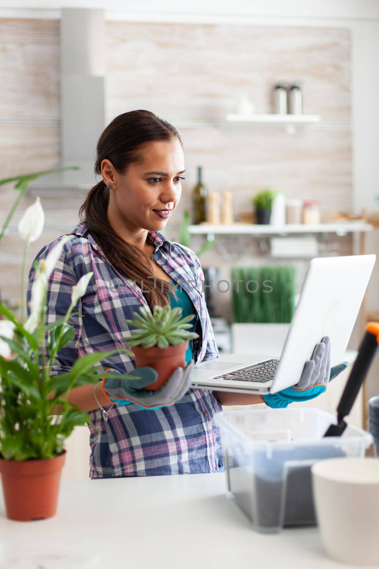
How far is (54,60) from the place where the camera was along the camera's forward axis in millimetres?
3137

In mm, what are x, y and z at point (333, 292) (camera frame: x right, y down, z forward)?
(239, 13, 939)

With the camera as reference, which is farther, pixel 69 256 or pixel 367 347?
pixel 69 256

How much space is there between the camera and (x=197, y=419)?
128cm

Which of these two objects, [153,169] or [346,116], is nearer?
[153,169]

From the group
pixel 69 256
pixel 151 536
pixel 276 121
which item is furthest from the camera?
pixel 276 121

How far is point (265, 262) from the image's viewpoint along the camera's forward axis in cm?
344

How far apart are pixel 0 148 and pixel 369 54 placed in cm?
227

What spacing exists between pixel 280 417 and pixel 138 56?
273 centimetres

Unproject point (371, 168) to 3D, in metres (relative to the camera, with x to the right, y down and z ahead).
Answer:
(1.12, -0.71, 3.48)

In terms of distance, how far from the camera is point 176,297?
1.41 m

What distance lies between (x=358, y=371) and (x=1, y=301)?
255 cm

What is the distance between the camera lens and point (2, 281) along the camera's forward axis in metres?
3.20

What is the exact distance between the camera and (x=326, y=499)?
68 centimetres

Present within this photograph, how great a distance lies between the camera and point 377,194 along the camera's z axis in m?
3.49

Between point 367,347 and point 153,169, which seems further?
point 153,169

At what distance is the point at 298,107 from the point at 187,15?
2.74 ft

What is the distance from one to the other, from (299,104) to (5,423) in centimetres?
287

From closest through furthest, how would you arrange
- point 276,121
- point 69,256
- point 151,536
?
point 151,536 < point 69,256 < point 276,121

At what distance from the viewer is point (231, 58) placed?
10.8 ft

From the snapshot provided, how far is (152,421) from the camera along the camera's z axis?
1.25 m

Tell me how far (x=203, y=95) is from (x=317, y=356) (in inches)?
102

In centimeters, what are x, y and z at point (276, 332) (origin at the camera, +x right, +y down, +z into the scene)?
(47, 26, 304)
